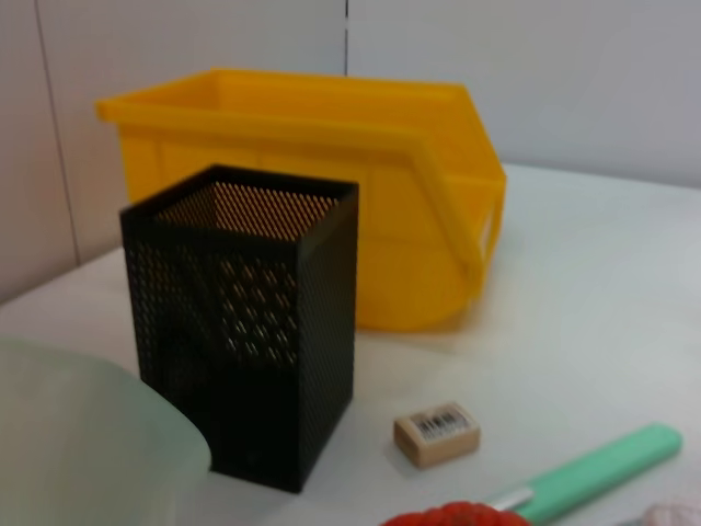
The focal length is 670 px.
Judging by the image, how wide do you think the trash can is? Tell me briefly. I'd put it at 9.6 cm.
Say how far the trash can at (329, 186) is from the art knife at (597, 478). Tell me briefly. It's about 16.0 cm.
